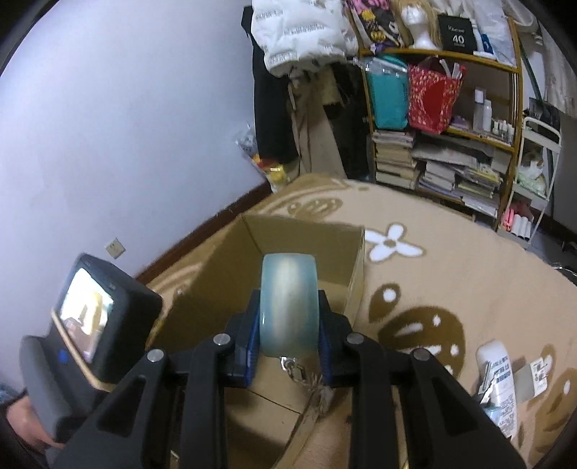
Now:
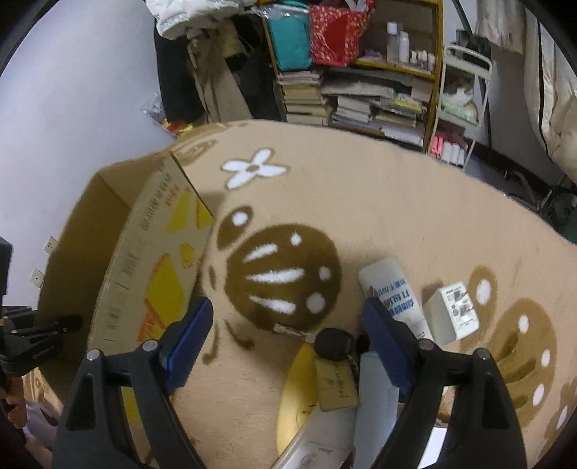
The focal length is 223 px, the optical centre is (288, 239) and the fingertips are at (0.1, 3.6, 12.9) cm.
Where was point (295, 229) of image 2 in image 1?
[436, 312]
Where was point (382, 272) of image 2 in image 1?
[494, 350]
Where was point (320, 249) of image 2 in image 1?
[453, 330]
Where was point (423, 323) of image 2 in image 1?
[513, 386]
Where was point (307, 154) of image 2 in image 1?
[435, 237]
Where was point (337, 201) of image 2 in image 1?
[464, 288]
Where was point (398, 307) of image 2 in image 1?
[502, 376]
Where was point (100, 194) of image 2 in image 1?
[240, 239]
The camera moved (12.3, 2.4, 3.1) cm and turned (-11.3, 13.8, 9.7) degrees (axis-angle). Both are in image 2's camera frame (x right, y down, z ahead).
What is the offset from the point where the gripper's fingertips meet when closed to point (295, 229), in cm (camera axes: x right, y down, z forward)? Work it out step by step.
In image 1: (436, 312)
Lens distortion: too large to triangulate
Depth ≈ 23.5 cm
Right of the camera = (x - centre x) × depth / focal length = (295 - 288) × 23.5 / 223 = 0.7 cm
Down from the camera = (y - centre y) × depth / focal length = (229 - 239) × 23.5 / 223 = -1.1 cm
Offset = (right, down, depth) - fingertips = (0.7, -1.1, 23.5) - (0.1, 3.6, 12.9) = (0.6, -4.7, 10.6) cm
Would closing now pinch that exact spot? no
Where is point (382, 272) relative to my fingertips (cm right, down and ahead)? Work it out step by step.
In image 1: (494, 350)
Lens distortion: too large to triangulate
Depth ≈ 18.2 cm
Right of the camera ≈ 8.3 cm
Down from the camera ≈ 2.8 cm
Offset = (right, down, depth) - fingertips = (8.3, 2.8, 18.2) - (0.1, 3.6, 12.9) = (8.2, -0.8, 5.3) cm
Would closing now pinch that exact spot? no
